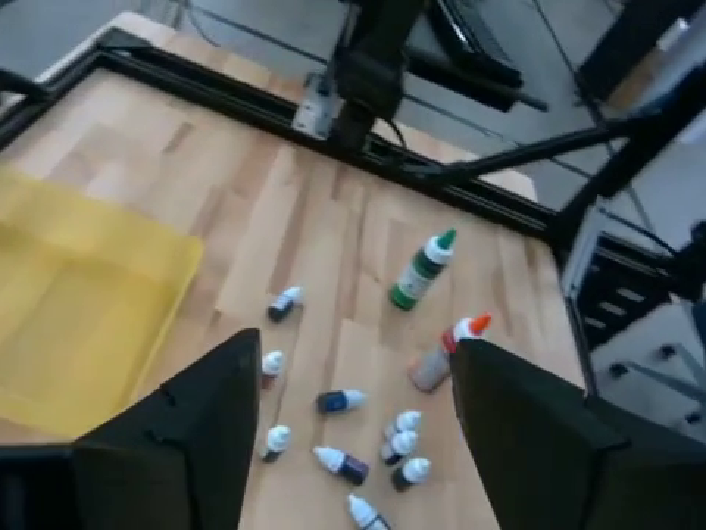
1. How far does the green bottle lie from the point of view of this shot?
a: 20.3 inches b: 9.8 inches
a
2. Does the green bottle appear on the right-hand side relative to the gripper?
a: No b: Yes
b
